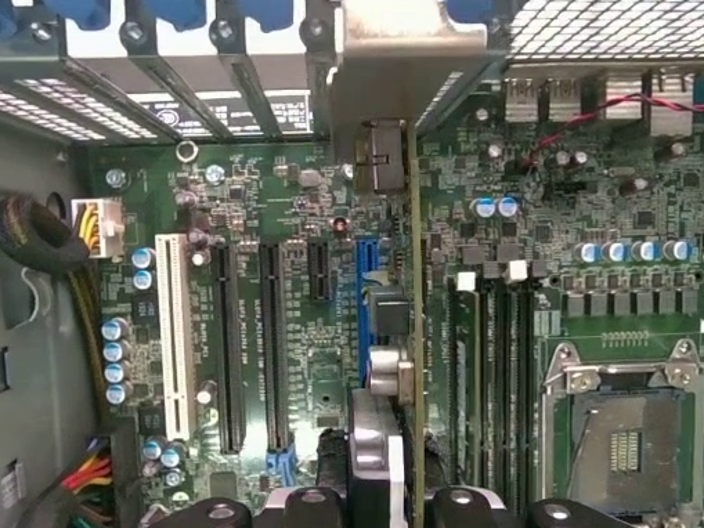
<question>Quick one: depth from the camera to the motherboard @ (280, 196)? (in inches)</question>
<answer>9.2 in.</answer>
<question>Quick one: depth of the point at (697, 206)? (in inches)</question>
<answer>9.6 in.</answer>
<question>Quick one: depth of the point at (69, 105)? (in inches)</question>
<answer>6.5 in.</answer>
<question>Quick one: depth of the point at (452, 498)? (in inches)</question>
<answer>4.1 in.</answer>
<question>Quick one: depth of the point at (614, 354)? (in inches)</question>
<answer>9.6 in.</answer>
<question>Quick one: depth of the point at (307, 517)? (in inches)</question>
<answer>3.8 in.</answer>
